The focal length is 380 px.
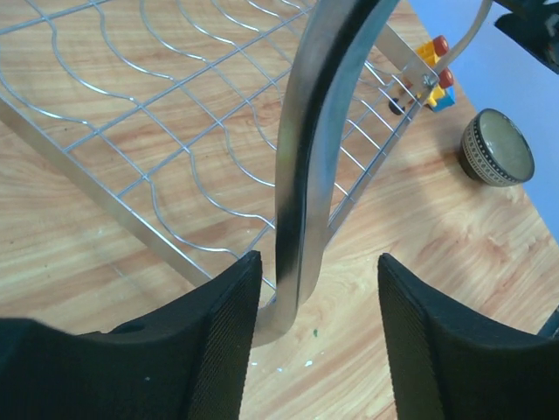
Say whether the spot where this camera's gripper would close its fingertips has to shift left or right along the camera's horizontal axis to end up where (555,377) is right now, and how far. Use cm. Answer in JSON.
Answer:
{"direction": "right", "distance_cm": 1.6}

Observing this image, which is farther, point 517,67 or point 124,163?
point 517,67

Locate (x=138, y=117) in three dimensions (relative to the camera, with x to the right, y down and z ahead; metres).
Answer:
(-0.116, -0.076, 0.327)

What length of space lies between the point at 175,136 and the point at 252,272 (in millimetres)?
232

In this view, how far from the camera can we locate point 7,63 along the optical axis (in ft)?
0.979

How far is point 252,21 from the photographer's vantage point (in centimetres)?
43.8

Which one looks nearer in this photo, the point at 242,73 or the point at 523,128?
the point at 242,73

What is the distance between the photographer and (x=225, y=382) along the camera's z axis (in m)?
0.099

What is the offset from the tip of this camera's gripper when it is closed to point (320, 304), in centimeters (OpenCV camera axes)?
(2.1, 6.2, 18.0)

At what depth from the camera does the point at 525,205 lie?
0.546m

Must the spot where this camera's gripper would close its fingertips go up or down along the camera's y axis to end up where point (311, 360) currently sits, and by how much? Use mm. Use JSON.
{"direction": "down", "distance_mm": 102}

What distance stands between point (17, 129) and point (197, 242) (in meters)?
0.144

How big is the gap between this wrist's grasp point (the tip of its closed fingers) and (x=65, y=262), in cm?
19.2

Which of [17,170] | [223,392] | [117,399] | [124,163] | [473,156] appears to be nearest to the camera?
[117,399]

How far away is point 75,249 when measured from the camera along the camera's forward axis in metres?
0.267

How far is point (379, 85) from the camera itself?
49.8cm

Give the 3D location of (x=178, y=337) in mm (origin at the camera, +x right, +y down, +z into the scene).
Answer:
(-18, 23, 70)

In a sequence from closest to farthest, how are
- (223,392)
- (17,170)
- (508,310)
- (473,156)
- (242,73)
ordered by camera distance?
(223,392) < (17,170) < (242,73) < (508,310) < (473,156)

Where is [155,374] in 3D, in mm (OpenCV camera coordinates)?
(-19, 25, 59)

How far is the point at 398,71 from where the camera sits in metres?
0.531

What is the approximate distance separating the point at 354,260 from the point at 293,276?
25.0 centimetres

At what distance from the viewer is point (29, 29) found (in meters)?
0.317

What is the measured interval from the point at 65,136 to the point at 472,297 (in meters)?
0.427

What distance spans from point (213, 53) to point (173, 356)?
377mm

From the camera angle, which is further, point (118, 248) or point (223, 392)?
point (118, 248)

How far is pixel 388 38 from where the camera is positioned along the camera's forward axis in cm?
50.8

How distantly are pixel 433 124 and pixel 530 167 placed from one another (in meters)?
0.143
